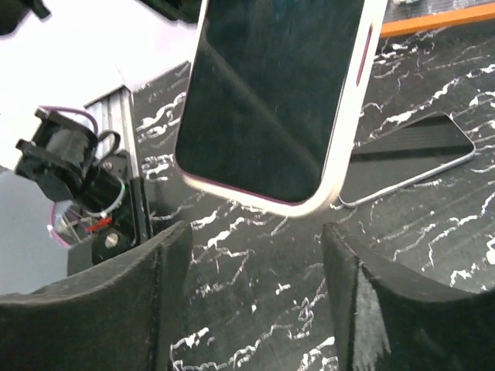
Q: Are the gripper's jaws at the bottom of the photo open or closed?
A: The gripper is open, with a clear gap between its two jaws.
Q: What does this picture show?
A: Two dark gripper fingers reach over a black surface with white marble veining, where a flat, dark-faced device with a pale rim is close to the camera, another dark device lies behind it, and black mechanical parts with cables are at the left.
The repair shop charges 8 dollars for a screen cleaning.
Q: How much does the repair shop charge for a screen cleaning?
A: It charges 8 dollars for a screen cleaning.
Q: Current distance from fingertips to the phone seen at (269,86) in centimeters? Number only.
A: 6.3
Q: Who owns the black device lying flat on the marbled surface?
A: I can't tell from the photo who owns it.
